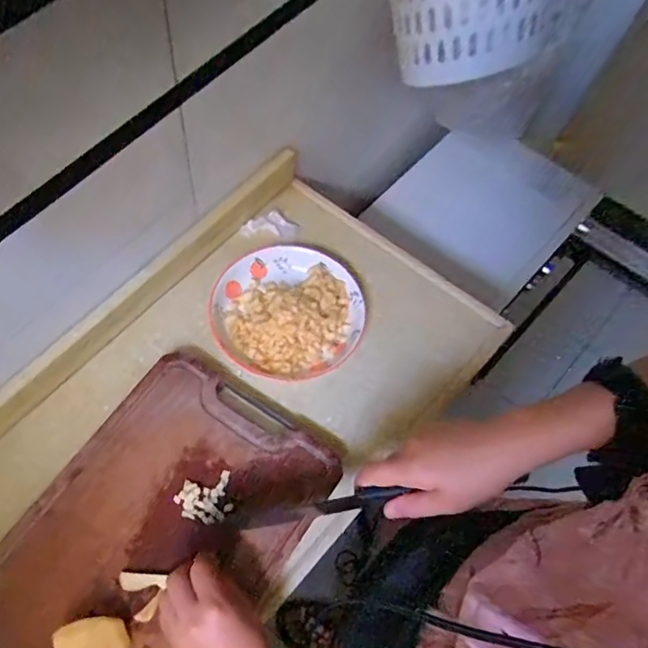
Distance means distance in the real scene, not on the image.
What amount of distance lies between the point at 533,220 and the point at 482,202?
0.13 metres

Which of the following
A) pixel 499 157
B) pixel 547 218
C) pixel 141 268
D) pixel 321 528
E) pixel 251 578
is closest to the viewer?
pixel 251 578

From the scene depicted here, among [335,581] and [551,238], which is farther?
[551,238]

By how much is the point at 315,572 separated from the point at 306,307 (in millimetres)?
286

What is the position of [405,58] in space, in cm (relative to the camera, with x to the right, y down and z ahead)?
(8.3, -29.0, 63.7)

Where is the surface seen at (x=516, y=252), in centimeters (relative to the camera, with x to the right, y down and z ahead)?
(41.3, -14.4, 123.3)

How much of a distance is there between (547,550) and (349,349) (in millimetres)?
308

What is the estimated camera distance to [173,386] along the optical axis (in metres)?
0.53

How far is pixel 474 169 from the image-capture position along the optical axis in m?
1.01

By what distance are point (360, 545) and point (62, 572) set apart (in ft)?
0.97

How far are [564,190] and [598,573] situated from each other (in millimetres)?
912

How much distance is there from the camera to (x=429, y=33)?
58.4cm

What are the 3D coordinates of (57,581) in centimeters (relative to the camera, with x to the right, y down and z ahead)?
(-25.9, 25.0, 42.2)

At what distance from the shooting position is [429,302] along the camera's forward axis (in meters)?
0.67

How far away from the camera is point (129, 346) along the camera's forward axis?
586 mm

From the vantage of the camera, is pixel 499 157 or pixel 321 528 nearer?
pixel 321 528

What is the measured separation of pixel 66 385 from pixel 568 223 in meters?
1.03

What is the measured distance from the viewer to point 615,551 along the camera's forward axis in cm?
30.1

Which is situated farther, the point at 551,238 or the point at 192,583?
the point at 551,238

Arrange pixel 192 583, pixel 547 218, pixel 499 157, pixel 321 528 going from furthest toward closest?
pixel 547 218, pixel 499 157, pixel 321 528, pixel 192 583

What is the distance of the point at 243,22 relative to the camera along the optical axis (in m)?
0.48

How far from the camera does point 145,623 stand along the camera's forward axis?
410 mm

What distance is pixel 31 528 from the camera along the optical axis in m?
0.44
